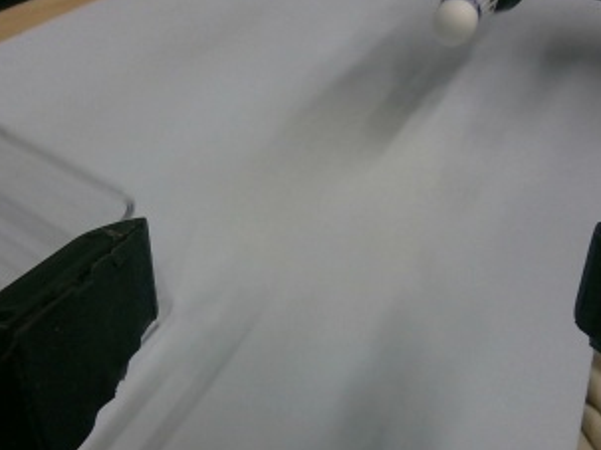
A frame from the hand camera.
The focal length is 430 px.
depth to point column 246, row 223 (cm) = 26.0
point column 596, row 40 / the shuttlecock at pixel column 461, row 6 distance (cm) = 27.5
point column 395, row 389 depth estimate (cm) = 19.8
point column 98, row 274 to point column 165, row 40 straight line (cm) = 37.8
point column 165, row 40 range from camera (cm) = 39.5
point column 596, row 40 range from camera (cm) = 40.9
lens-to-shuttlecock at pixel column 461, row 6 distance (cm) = 23.6
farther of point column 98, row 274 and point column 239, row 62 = point column 239, row 62
